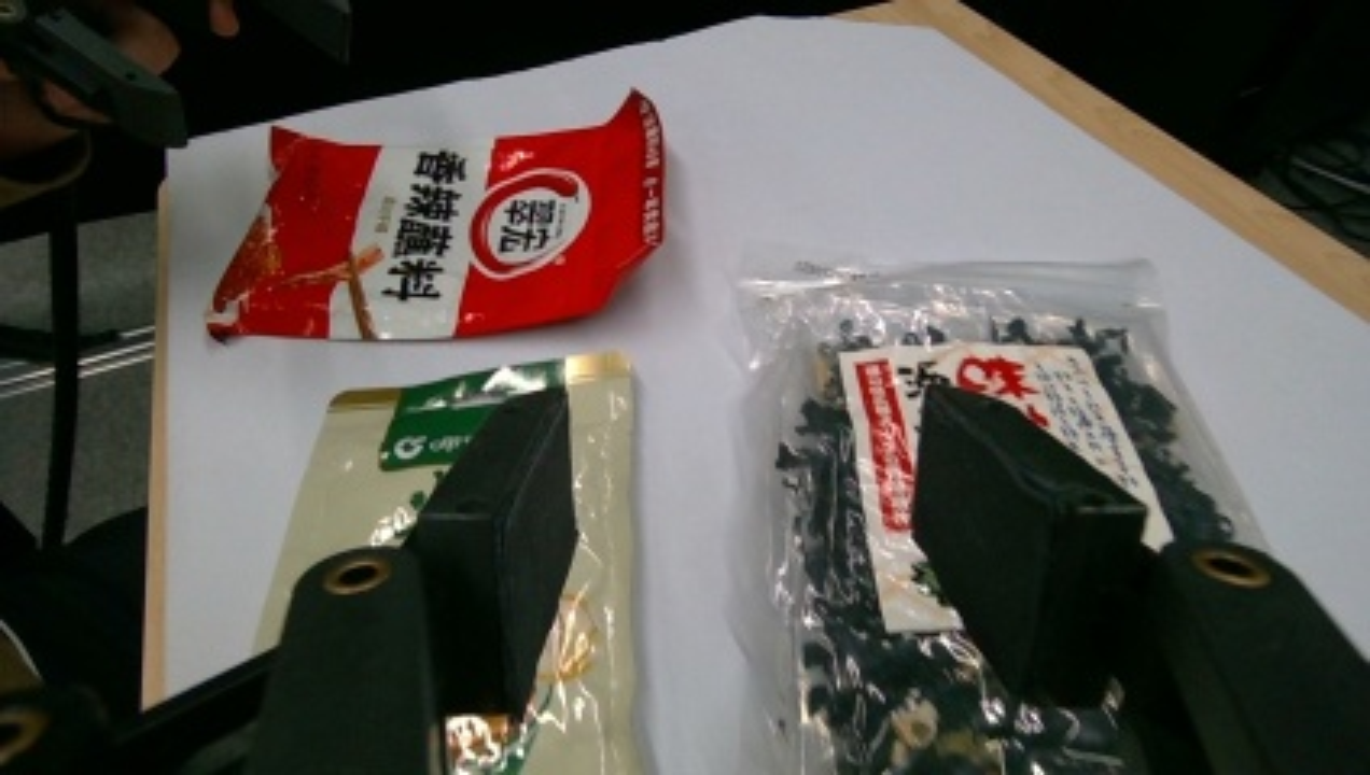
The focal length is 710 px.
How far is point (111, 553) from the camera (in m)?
0.36
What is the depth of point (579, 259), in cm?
33.0
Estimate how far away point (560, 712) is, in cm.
21.1
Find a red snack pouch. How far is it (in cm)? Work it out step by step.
Location: (470, 237)
Endpoints: (239, 244), (660, 203)
Size in the image = sqrt((660 - 239)**2 + (244 - 203)**2) = 423 px
Physical size ~ 20.2 cm
Distance from the camera = focal length * physical size / size in the image = 710 * 20.2 / 423 = 33.9 cm
